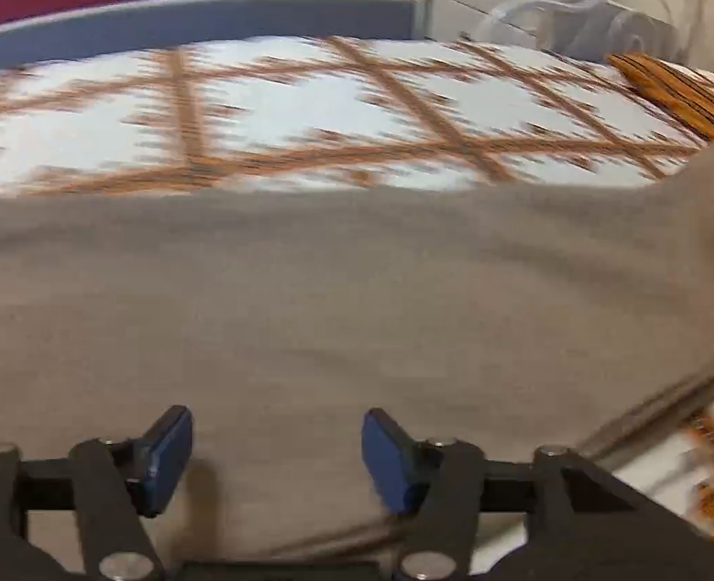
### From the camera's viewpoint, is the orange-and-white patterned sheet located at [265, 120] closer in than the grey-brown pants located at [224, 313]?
No.

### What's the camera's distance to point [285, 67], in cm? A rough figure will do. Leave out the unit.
46

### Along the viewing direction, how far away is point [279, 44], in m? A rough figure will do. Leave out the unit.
0.52

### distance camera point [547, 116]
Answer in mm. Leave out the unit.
441

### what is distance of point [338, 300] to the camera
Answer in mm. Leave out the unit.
214

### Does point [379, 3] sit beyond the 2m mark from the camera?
No.

